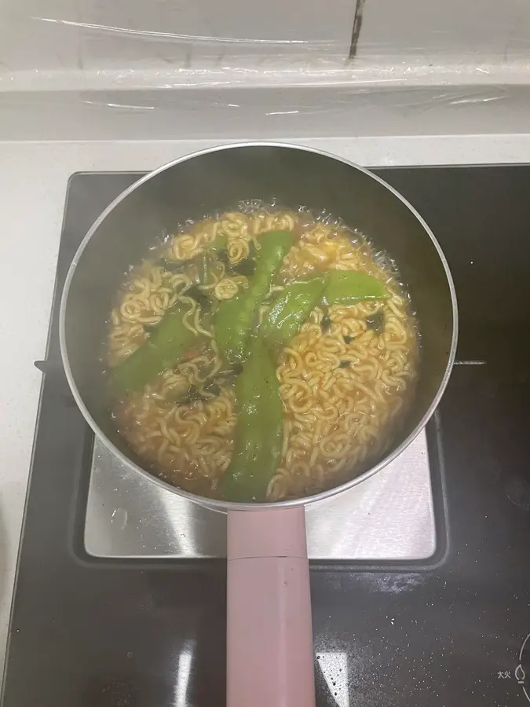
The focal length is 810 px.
Query: Work out how far the pot rim is from the camera's viewpoint. Give it in millimeters.
Result: 359 mm
Query: Using depth, how far is point column 480, row 67 from the pot rim near column 260, row 505, in millimeters?
Result: 320 mm
Query: Tell me how far it is between point column 140, row 86 and point column 362, row 501. Give it in millimeters.
Result: 290 mm
Query: Tell me how far into the scene point column 480, row 67 sits, measured from the camera. Give it in millimeters.
Result: 510 mm
Query: the depth at point column 23, row 382, in millimeters?
Result: 484 mm
Query: How far is point column 362, row 501 from where the picture was taken, in millimeters?
Result: 453 mm
Query: From where this photo was taken, how far away is point column 140, row 86, in millimeters?
Result: 514 mm
